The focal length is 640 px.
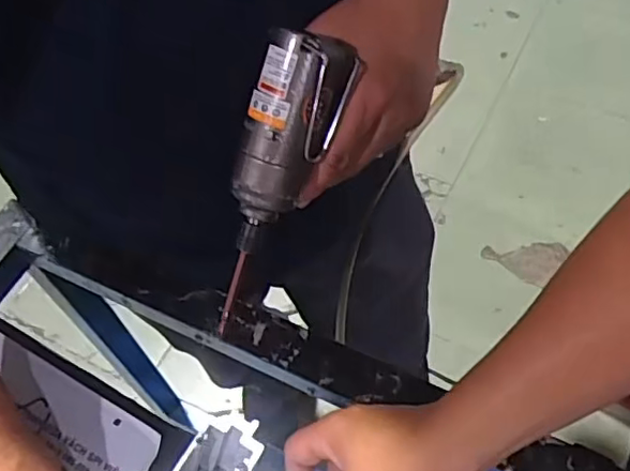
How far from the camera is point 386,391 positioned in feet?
1.747

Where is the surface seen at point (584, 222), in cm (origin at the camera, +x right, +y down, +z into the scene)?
(66.1, -3.3, 156.0)

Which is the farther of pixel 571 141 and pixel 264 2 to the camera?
pixel 571 141

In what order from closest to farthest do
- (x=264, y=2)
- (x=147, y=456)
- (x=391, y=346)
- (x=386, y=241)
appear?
1. (x=264, y=2)
2. (x=147, y=456)
3. (x=386, y=241)
4. (x=391, y=346)

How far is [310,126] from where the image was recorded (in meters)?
0.390

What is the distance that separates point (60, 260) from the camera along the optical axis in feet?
2.037

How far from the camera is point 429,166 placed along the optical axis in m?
1.725

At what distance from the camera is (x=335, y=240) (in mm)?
717

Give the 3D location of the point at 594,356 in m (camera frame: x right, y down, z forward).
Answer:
(0.143, 0.062, 0.325)

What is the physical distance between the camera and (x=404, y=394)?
53.3 centimetres

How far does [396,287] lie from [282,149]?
1.732 ft

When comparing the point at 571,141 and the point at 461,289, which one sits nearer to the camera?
the point at 461,289

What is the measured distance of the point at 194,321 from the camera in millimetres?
581

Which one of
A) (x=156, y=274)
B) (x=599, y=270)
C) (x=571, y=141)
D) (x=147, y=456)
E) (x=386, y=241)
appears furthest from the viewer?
(x=571, y=141)

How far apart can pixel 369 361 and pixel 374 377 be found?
14mm

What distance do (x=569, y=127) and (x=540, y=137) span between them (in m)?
0.106

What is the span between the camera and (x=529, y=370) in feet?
1.131

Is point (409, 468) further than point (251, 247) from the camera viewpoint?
No

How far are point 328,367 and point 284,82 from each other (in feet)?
0.863

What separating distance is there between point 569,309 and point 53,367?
38.3cm

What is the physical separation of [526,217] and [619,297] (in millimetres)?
1302

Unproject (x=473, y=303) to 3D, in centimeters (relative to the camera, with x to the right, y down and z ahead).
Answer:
(36.0, 15.5, 144.8)

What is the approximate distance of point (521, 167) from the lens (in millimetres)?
1646
